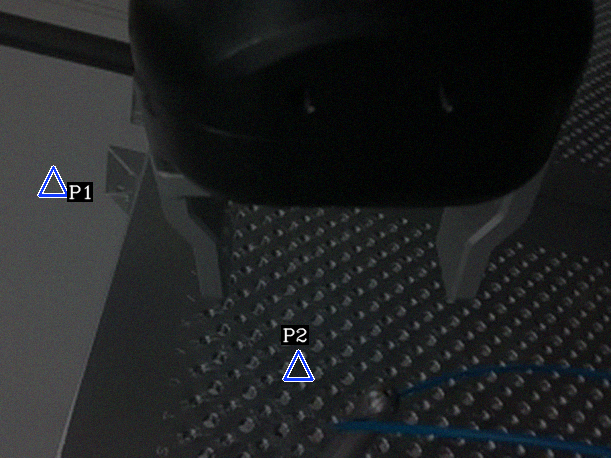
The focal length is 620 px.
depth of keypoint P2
0.377 m

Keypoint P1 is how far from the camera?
0.433 m

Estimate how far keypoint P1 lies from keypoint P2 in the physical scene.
0.215 m

